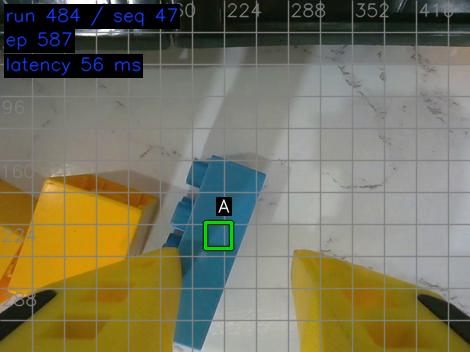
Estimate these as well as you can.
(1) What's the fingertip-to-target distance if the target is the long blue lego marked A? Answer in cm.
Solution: 1.1cm
